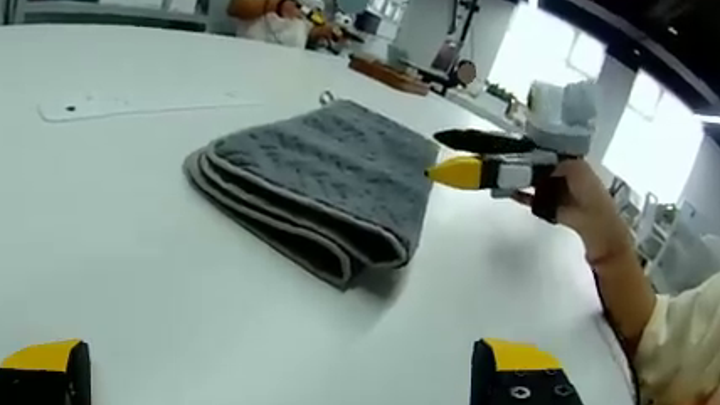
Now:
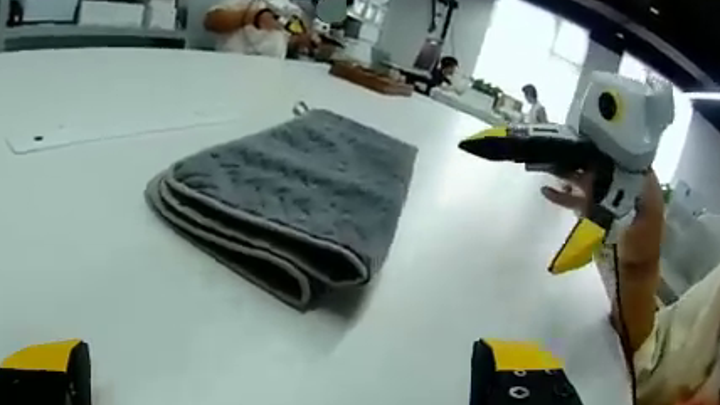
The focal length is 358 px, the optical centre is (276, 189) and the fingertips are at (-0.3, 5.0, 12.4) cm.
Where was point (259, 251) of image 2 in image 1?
[303, 229]
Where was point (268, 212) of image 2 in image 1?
[311, 193]
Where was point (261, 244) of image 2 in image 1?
[305, 223]
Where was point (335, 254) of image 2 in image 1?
[377, 236]
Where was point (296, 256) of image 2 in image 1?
[339, 236]
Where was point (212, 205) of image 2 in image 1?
[257, 183]
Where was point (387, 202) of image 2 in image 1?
[414, 193]
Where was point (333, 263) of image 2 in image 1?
[374, 244]
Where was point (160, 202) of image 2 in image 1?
[201, 177]
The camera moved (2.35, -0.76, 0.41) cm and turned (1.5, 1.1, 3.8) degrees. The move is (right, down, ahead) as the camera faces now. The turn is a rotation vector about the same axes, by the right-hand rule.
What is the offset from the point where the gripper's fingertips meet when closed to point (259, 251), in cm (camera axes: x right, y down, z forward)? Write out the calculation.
In image 1: (303, 229)
Lens distortion: small
Corrected for the turn = (303, 229) rotated by (-1.5, -1.1, -3.8) degrees = (299, 237)
Shift in x = 299 − 259 = 40 px
Pixels from centre = 299 − 276 = 23 px
Depth = (focal length × move right − pixels from centre × move ahead) ÷ shift = (358 × 2.35 − 23 × 0.41) ÷ 40 = (841.3 − 9.43) ÷ 40 = 831.87 ÷ 40 = 20.8 cm
Right of the camera = (x − centre x) × depth ÷ focal length = (259 − 276) × 20.8 ÷ 358 = -1.0 cm
Down from the camera = (y − centre y) × depth ÷ focal length = (251 − 189) × 20.8 ÷ 358 = 3.6 cm
Offset = (right, down, depth) − fingertips = (-1.0, 3.6, 20.8) − (-0.3, 5.0, 12.4) = (-0.7, -1.4, 8.4) cm
Would the fingertips close on that exact spot? no
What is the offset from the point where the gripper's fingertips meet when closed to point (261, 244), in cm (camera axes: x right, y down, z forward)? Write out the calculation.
In image 1: (305, 223)
Lens distortion: small
Corrected for the turn = (305, 223) rotated by (-1.5, -1.1, -3.8) degrees = (301, 231)
Shift in x = 301 − 261 = 40 px
Pixels from centre = 301 − 276 = 25 px
Depth = (focal length × move right − pixels from centre × move ahead) ÷ shift = (358 × 2.35 − 25 × 0.41) ÷ 40 = (841.3 − 10.25) ÷ 40 = 831.05 ÷ 40 = 20.8 cm
Right of the camera = (x − centre x) × depth ÷ focal length = (261 − 276) × 20.8 ÷ 358 = -0.9 cm
Down from the camera = (y − centre y) × depth ÷ focal length = (244 − 189) × 20.8 ÷ 358 = 3.2 cm
Offset = (right, down, depth) − fingertips = (-0.9, 3.2, 20.8) − (-0.3, 5.0, 12.4) = (-0.6, -1.8, 8.4) cm
Would the fingertips close on that exact spot? no
